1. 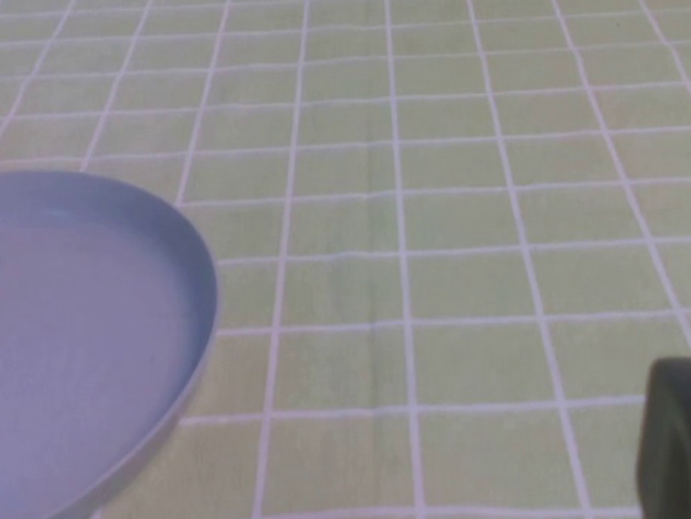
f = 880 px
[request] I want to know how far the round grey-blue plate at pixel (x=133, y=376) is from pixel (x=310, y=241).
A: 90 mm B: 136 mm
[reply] A: 90 mm
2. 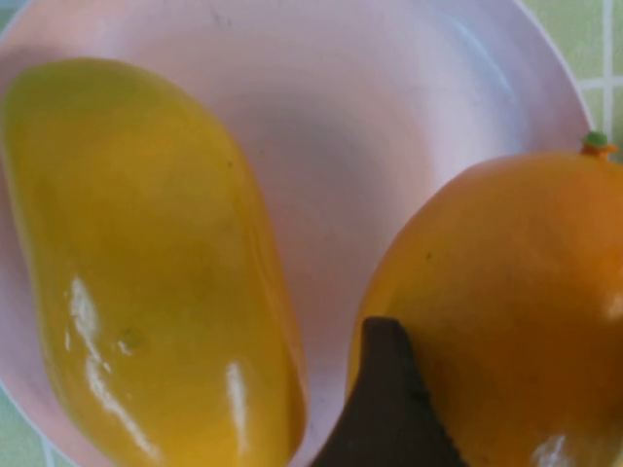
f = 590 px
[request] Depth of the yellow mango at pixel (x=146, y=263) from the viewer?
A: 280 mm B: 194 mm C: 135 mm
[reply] C: 135 mm
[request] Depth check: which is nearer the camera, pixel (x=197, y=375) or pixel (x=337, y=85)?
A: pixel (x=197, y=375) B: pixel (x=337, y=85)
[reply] A: pixel (x=197, y=375)
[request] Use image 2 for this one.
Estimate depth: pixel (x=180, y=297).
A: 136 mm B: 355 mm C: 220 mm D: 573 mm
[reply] A: 136 mm
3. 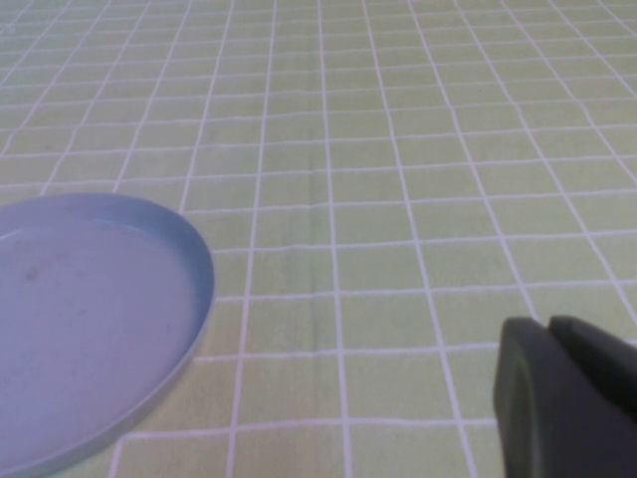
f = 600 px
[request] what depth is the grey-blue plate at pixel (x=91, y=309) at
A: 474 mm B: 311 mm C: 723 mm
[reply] B: 311 mm
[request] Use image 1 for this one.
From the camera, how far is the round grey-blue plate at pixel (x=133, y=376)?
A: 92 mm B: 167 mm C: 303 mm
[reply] C: 303 mm
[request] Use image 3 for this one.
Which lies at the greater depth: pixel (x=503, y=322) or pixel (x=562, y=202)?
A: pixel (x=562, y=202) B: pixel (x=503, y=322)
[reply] A: pixel (x=562, y=202)
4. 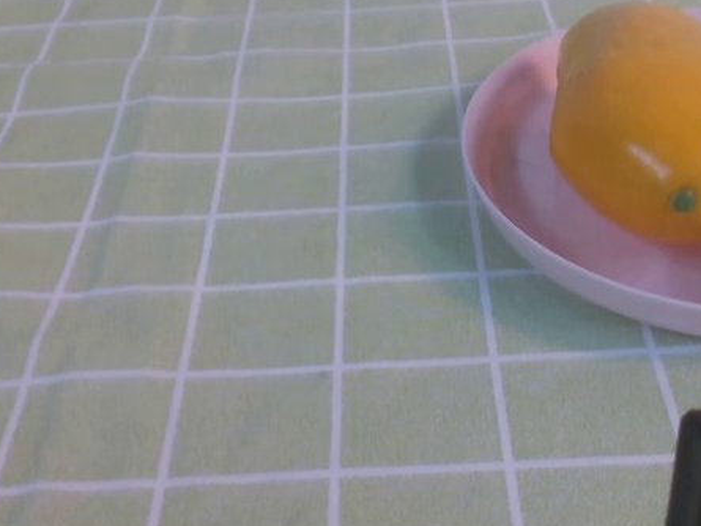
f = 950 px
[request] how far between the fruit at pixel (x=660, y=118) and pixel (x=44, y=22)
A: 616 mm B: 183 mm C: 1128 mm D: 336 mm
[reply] D: 336 mm
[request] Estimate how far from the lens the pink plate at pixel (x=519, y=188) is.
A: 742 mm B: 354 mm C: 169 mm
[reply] B: 354 mm
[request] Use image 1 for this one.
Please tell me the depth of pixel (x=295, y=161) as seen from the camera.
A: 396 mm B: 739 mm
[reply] A: 396 mm
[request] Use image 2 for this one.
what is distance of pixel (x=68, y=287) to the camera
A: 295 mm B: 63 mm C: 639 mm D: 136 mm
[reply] D: 136 mm
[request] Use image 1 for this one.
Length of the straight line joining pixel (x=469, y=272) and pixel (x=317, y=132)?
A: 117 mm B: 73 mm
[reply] A: 117 mm
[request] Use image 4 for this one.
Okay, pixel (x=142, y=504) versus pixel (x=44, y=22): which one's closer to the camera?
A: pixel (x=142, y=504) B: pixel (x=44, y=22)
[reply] A: pixel (x=142, y=504)
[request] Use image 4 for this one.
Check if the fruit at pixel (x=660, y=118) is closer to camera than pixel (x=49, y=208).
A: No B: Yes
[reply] B: Yes
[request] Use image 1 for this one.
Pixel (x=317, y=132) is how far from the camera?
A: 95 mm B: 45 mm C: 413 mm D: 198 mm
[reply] C: 413 mm
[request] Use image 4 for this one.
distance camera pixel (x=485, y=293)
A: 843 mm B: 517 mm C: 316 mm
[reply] C: 316 mm
